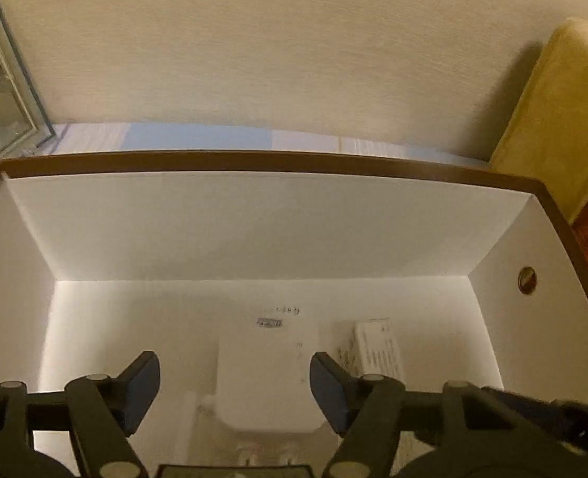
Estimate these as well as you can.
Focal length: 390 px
camera-to-point (296, 315) distance (meters): 0.23
point (95, 37) depth (from camera) (meters): 0.29
distance from camera to point (69, 135) (meters): 0.34
point (232, 347) z distance from camera (meters): 0.20
